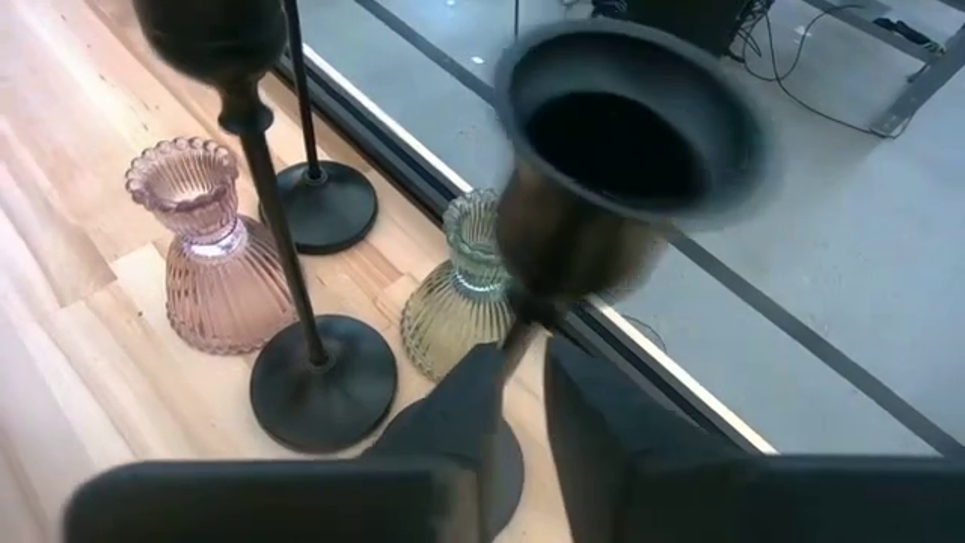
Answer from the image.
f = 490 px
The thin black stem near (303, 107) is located 0.19 m from the end effector's fingertips.
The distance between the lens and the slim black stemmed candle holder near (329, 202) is 0.29 m.
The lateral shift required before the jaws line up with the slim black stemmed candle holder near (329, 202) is 0.10 m to the left.
